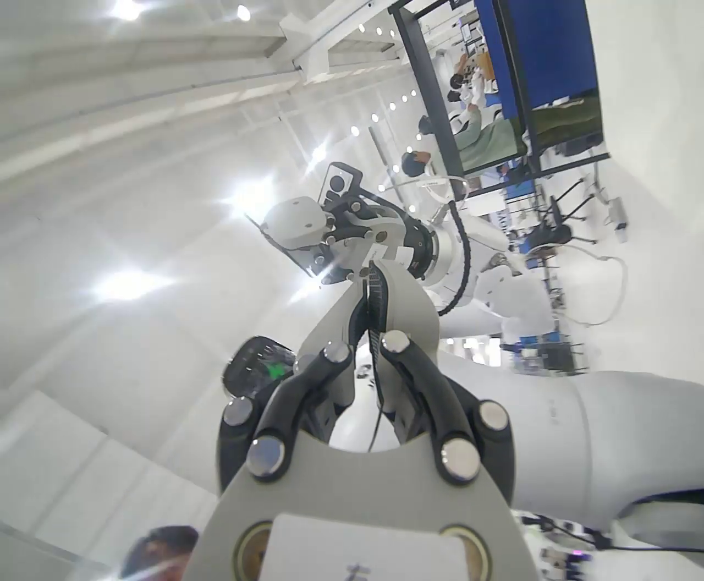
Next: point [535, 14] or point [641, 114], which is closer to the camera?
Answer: Point [641, 114]
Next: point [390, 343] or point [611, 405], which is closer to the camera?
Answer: Point [390, 343]
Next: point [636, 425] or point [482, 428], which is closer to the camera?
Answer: Point [482, 428]
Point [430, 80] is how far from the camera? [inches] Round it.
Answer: 48 in
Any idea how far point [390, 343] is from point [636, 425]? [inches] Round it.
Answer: 18 in
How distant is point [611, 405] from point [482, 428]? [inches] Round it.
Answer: 18 in
